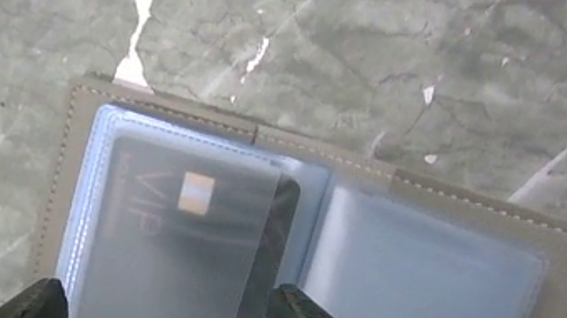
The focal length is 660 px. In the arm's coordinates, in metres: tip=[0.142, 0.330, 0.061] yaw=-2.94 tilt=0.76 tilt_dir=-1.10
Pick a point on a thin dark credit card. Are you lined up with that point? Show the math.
Thin dark credit card: at (190, 232)
Where the gripper would land if it went straight down: (222, 250)
Gap right in the picture ≈ -0.010 m
Gap up in the picture ≈ 0.005 m
Picture right, in the arm's axes = (cos(yaw), sin(yaw)) = (cos(-2.94), sin(-2.94)) = (-0.980, -0.200)
Picture up, in the arm's axes = (-sin(yaw), cos(yaw)) = (0.200, -0.980)
Move = gap right × picture right + gap up × picture up = -0.010 × (-0.980, -0.200) + 0.005 × (0.200, -0.980) = (0.011, -0.003) m
Target = tip + move = (0.142, 0.330) + (0.011, -0.003) = (0.153, 0.327) m
Length of the move = √(0.011² + (-0.003)²) = 0.011 m
Lined up (within 0.02 m)? 0.011 < 0.02, so yes
